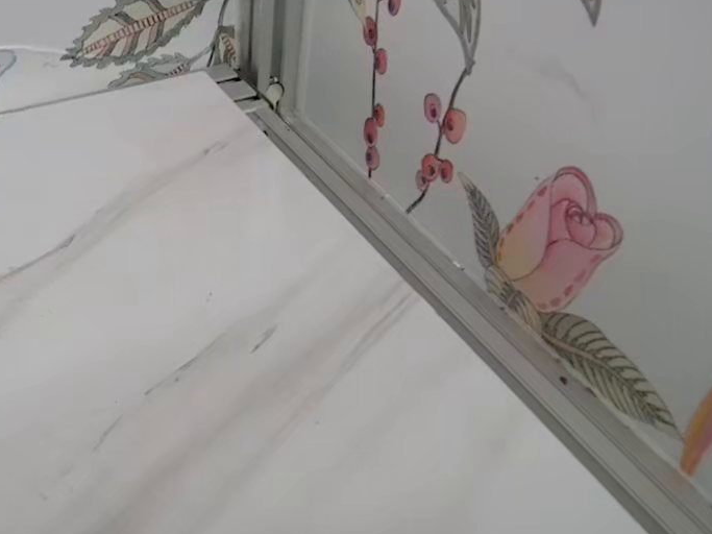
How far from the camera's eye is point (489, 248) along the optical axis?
0.391 metres

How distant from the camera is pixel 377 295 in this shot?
30.9cm

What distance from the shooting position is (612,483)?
0.258 meters

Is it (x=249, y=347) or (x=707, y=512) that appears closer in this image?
(x=249, y=347)

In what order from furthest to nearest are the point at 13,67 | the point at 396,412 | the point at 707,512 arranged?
the point at 13,67, the point at 707,512, the point at 396,412

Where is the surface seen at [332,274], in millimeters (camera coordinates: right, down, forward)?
(-13, 3, 316)

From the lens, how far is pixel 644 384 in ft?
1.094

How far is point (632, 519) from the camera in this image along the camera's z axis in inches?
9.64

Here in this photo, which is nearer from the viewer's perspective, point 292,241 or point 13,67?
point 292,241

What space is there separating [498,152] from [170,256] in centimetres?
16.5

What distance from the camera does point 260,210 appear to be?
1.133 ft

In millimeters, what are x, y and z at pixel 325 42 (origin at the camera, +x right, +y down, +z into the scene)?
(-24, -137, 476)

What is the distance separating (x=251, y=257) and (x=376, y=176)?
0.529ft

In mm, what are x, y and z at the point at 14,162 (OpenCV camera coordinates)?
(-186, -56, 353)

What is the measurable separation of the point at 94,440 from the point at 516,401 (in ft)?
0.496

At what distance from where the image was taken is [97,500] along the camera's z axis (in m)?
0.212

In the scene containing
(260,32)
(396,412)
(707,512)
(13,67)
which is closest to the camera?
(396,412)

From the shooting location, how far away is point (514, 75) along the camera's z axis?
35.4 cm

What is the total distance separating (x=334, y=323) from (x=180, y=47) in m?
0.285

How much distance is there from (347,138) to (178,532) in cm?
31.5

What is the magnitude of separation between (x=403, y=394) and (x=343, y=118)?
24.9 cm

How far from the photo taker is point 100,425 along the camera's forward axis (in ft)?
0.771
